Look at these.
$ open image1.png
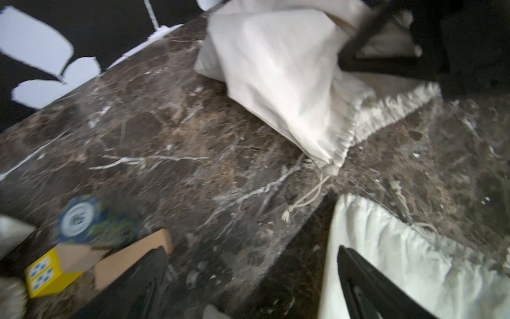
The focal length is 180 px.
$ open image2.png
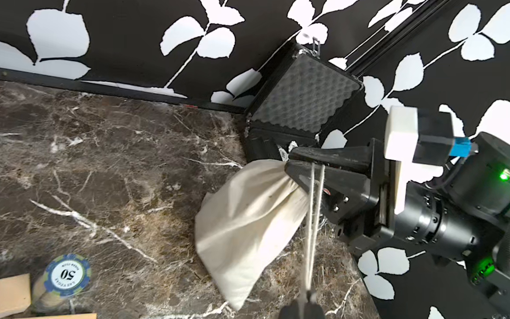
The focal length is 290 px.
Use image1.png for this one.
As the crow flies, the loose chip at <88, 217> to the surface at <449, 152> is 0.413 metres.
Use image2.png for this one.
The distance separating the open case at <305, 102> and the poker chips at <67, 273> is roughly 0.577 metres.
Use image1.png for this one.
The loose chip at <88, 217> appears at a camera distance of 0.157 metres.
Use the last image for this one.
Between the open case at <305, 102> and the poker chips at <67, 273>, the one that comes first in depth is the poker chips.
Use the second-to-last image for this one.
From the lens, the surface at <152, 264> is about 0.085 metres away.
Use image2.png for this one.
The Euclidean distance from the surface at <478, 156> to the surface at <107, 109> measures 0.538 metres.
